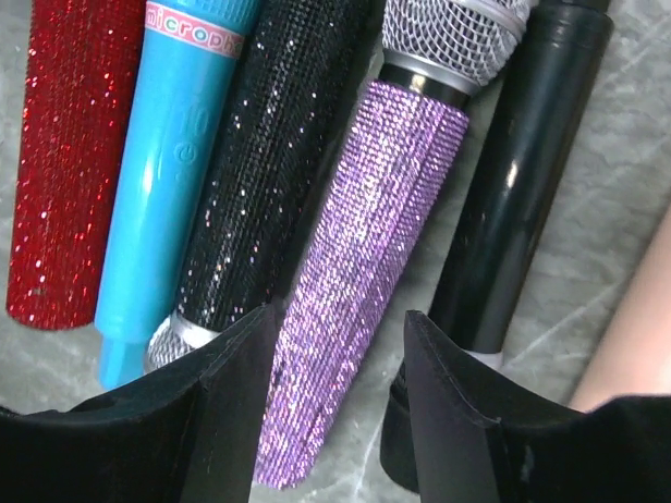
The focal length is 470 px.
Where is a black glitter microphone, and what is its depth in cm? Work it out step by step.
Position in the image: (294, 73)
Edge pixels: (210, 166), (304, 200)
Apparent size = sqrt((304 - 210)^2 + (200 - 166)^2) = 100 px
Physical size: about 3.9 cm
Distance = focal length * physical size / apparent size = 470 * 3.9 / 100 = 18.3 cm
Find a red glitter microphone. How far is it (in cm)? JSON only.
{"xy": [86, 32], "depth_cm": 17.6}
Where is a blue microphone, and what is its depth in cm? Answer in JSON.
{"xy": [198, 29], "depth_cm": 16.8}
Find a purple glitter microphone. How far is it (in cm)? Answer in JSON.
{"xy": [451, 38], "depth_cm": 15.6}
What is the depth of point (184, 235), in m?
0.202
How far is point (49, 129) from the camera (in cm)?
18.4
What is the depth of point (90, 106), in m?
0.185
